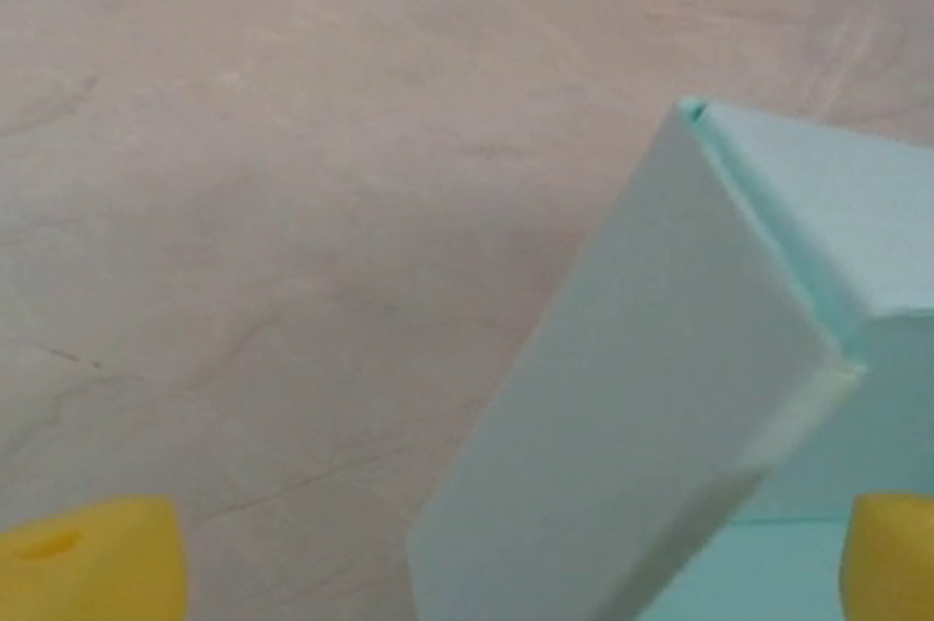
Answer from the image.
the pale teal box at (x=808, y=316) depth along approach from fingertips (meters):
0.014
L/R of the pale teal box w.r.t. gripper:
right
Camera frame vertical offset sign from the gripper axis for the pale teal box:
up
